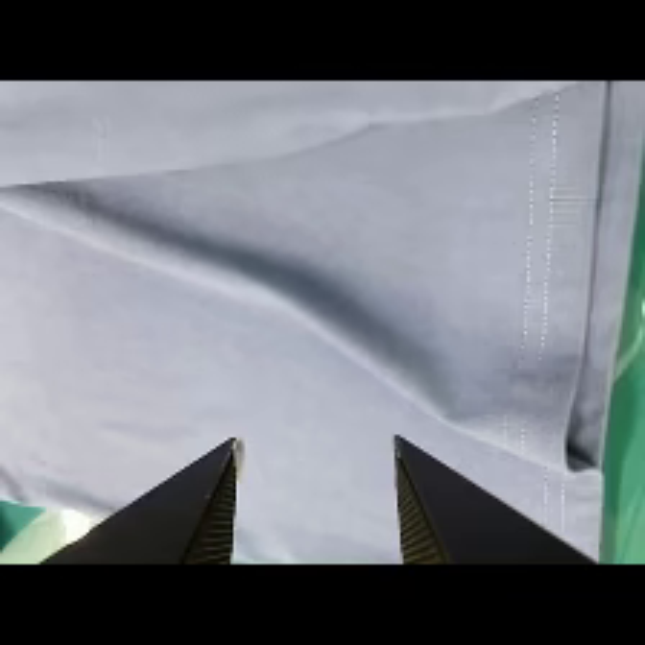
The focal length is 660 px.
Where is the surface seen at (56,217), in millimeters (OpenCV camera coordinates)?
(-97, -61, 288)

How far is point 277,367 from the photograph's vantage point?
268 mm

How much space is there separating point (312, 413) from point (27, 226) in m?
0.153

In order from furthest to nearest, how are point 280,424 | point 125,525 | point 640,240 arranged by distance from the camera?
1. point 280,424
2. point 640,240
3. point 125,525

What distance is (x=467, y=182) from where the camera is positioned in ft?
0.681

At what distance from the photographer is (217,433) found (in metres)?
0.302

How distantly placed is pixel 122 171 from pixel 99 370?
98 mm

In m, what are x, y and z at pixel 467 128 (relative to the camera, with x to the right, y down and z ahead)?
(0.057, -0.070, 0.202)

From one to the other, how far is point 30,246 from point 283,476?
6.11 inches

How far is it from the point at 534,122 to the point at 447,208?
35mm

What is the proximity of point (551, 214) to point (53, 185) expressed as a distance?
0.198m

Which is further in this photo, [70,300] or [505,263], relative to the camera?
[70,300]

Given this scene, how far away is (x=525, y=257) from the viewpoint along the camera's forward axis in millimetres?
213

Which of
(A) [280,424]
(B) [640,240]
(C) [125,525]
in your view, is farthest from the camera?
(A) [280,424]

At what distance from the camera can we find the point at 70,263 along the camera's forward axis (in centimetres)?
29.4

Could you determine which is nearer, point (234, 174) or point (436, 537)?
point (436, 537)

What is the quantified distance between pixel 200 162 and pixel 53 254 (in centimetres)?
9.3

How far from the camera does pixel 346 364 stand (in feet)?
0.836

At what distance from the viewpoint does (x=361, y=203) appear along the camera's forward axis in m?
0.224

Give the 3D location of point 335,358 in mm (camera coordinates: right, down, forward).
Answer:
(22, 0, 256)

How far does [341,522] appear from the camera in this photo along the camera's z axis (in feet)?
0.962

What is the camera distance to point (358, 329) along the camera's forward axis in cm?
24.7

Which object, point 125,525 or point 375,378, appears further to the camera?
point 375,378
